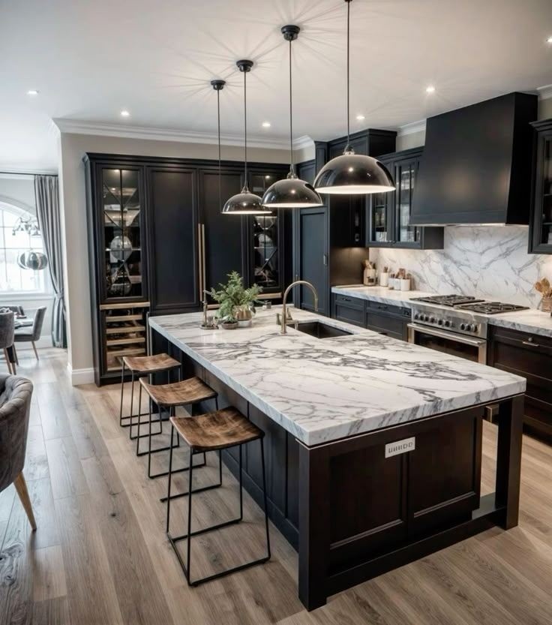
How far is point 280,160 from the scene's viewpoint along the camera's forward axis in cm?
650

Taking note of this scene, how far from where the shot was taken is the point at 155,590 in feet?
7.52

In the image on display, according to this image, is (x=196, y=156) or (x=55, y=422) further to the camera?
(x=196, y=156)

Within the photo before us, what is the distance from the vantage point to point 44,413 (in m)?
4.73

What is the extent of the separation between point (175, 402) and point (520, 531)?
6.64ft

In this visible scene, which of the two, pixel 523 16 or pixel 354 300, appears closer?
pixel 523 16

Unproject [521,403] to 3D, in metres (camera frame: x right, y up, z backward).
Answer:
(1.22, -0.45, -2.53)

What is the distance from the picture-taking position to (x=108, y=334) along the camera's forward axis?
5.55 m

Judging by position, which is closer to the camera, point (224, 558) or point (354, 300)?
point (224, 558)

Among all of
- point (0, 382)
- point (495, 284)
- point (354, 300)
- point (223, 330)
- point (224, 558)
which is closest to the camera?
point (224, 558)

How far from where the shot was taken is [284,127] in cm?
562

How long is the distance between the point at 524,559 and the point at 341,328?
192 cm

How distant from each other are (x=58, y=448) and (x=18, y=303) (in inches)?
198

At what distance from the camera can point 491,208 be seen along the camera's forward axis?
13.9ft

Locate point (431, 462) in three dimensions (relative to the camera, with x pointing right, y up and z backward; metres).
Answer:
(0.76, -0.73, -2.48)

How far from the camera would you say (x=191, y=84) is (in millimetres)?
3959

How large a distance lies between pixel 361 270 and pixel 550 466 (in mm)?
3315

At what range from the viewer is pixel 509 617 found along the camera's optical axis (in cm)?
211

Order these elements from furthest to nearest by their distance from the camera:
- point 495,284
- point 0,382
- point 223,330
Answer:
point 495,284
point 223,330
point 0,382

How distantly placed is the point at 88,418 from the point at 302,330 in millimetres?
2122

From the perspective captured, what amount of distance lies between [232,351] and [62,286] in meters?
5.94

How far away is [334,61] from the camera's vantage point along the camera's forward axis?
346 cm

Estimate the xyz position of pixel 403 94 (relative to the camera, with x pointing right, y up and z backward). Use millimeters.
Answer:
(1073, 1825, -4258)
